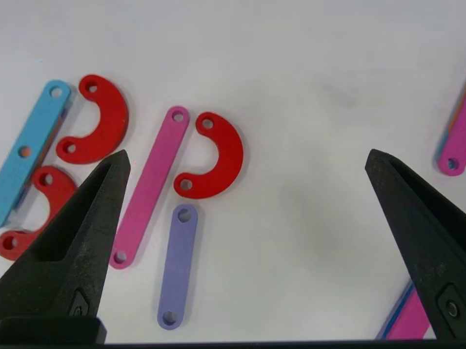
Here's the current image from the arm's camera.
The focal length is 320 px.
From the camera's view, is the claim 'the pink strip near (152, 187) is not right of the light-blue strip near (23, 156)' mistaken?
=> Yes
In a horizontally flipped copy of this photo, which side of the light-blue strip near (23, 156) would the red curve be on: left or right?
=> Left
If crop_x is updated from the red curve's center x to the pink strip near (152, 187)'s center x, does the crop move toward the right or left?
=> Left
